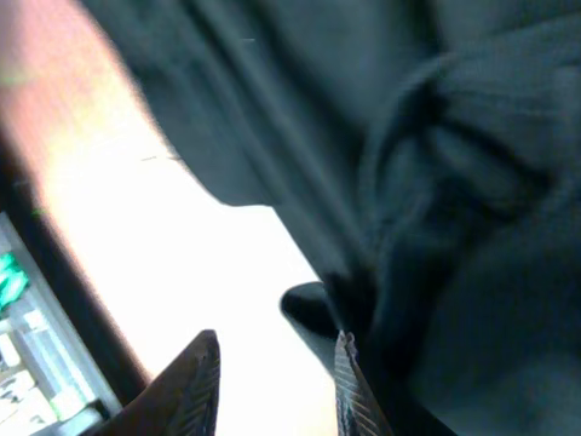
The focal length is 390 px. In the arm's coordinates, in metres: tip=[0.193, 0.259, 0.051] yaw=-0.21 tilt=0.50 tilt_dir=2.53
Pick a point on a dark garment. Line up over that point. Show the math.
Dark garment: pixel (442, 132)
Spot straight below the gripper: (319, 313)
Error right in the picture ~ 0.030 m
Error up in the picture ~ 0.053 m
Picture right, in the arm's axes = (cos(yaw), sin(yaw)) = (cos(-0.21), sin(-0.21)) = (0.978, -0.208)
Picture up, in the arm's axes = (-sin(yaw), cos(yaw)) = (0.208, 0.978)
Move = error right * picture right + error up * picture up = 0.030 * (0.978, -0.208) + 0.053 * (0.208, 0.978) = (0.040, 0.046) m
Target = tip + move = (0.193, 0.259) + (0.040, 0.046) = (0.233, 0.305) m
Length of the move = sqrt(0.040**2 + 0.046**2) = 0.061 m
Lined up before the move (within 0.02 m)? 0.061 >= 0.02, so no
